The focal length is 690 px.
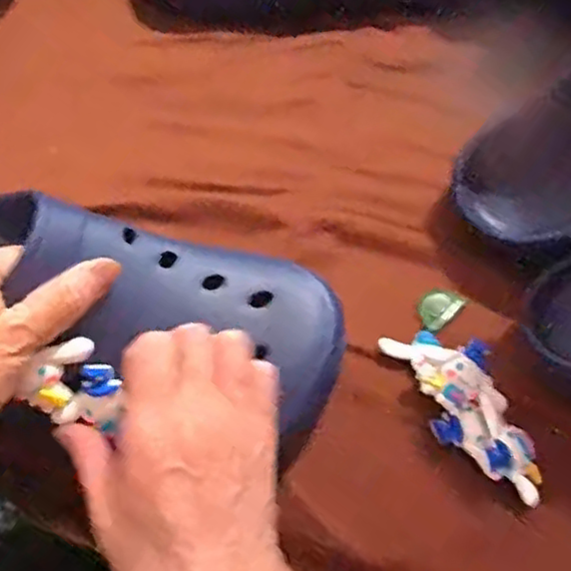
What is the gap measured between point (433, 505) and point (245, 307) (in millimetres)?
147

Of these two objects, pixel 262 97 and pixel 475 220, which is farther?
pixel 262 97

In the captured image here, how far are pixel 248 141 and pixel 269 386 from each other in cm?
27.0

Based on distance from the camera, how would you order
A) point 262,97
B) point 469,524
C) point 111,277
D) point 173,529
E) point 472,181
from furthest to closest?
point 262,97, point 472,181, point 469,524, point 111,277, point 173,529

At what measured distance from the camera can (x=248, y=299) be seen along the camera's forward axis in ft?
1.17

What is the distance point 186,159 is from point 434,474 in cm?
29.4

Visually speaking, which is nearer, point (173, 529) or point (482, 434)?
point (173, 529)

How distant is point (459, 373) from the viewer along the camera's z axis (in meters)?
0.39

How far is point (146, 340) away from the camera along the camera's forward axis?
30.1 cm

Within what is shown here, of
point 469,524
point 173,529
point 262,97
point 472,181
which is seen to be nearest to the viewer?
point 173,529

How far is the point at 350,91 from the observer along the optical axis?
1.736 ft

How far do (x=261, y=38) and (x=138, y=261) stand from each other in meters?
0.25

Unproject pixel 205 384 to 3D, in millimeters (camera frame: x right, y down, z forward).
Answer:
(-35, 42, 301)

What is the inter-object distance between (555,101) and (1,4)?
0.40m

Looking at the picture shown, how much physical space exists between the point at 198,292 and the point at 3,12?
11.93 inches

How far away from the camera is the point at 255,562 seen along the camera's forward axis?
0.29m

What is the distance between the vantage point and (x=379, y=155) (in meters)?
0.54

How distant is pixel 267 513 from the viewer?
0.30 m

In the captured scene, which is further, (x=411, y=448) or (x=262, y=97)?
(x=262, y=97)

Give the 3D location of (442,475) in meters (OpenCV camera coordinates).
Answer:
(0.083, 0.101, 0.394)

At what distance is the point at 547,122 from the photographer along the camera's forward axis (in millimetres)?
406

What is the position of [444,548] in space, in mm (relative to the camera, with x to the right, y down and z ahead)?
(81, 134, 383)

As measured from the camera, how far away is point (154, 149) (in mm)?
533
